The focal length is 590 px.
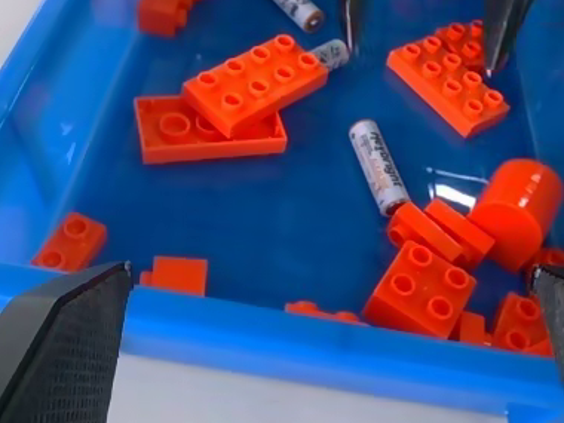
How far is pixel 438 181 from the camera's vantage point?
0.858 feet

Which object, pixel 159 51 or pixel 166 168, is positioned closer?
pixel 166 168

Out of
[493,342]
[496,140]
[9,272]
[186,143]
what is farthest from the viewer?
[496,140]

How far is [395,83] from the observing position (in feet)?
0.97

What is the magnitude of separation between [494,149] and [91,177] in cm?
18.2

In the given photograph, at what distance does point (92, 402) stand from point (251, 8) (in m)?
0.27

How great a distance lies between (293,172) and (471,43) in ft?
0.42

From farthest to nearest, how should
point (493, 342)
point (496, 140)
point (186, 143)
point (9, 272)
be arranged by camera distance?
1. point (496, 140)
2. point (186, 143)
3. point (493, 342)
4. point (9, 272)

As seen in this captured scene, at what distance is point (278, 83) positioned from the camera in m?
0.25

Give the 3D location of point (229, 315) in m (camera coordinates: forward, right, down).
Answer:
(0.154, -0.014, 0.027)

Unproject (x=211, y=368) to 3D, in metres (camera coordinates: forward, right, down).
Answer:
(0.198, -0.024, 0.054)

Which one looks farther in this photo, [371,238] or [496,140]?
[496,140]

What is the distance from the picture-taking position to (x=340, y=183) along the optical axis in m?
0.25

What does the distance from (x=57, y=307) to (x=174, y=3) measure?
9.49 inches

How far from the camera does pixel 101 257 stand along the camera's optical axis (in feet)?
0.70

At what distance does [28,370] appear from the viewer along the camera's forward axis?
64 millimetres

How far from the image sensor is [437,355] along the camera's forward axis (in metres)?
0.16

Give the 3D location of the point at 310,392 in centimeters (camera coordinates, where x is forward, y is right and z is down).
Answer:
(20.0, 1.0, 6.2)

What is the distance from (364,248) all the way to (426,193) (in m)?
0.04

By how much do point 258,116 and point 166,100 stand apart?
0.04 metres

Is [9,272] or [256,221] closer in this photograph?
[9,272]

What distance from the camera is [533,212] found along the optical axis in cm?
22.1

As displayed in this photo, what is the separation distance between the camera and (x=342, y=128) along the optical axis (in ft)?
0.89
